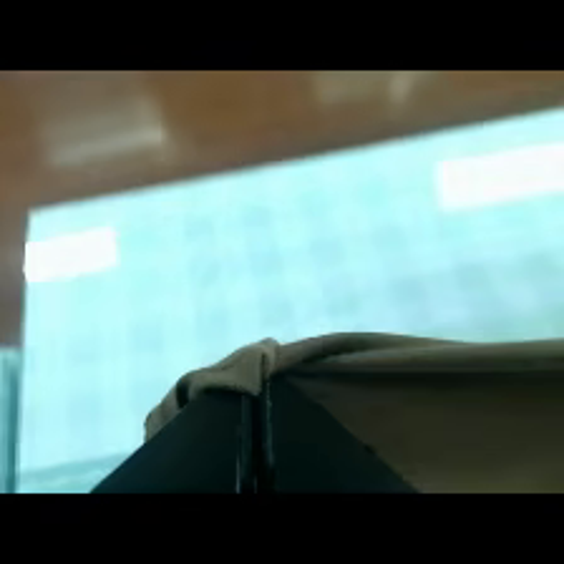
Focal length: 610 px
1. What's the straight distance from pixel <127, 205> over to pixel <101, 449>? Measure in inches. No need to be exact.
Approximately 12in.
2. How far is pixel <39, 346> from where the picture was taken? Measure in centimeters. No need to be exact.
Approximately 67cm.
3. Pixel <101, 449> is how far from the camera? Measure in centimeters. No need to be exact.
Approximately 61cm.
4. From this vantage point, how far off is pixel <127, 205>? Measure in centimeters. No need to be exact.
Approximately 75cm.
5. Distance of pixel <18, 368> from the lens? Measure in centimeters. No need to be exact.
Approximately 66cm.
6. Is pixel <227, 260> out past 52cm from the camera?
Yes.
